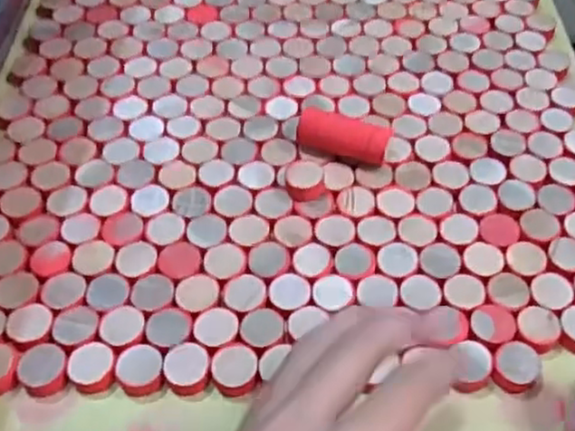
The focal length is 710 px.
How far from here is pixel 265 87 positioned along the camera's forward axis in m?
0.462

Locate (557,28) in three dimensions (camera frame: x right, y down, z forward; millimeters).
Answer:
(198, -138, 503)

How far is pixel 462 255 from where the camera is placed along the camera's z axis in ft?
1.225

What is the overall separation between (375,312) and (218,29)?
0.941ft

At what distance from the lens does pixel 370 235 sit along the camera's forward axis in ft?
1.263

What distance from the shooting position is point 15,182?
418 millimetres

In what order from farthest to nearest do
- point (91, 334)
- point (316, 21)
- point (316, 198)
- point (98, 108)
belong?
point (316, 21)
point (98, 108)
point (316, 198)
point (91, 334)

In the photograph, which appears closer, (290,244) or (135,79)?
(290,244)

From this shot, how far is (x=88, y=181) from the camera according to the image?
41.6 centimetres

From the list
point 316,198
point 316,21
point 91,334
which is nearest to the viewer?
point 91,334

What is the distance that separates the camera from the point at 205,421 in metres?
0.333

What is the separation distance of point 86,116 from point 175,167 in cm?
7.5

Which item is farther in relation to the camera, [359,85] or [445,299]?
[359,85]

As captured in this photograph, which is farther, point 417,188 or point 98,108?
point 98,108

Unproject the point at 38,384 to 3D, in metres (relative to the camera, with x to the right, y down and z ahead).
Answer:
(-0.116, 0.079, 0.344)

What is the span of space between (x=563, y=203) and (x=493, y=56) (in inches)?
5.25

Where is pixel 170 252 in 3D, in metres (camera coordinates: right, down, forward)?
(-0.062, 0.019, 0.384)

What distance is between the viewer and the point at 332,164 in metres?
0.417

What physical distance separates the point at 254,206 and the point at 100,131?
11.5 centimetres

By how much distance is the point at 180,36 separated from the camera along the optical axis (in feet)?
1.632

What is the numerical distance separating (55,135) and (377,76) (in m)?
0.206

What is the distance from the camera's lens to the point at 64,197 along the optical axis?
40.9 centimetres

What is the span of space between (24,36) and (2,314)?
23.1 cm
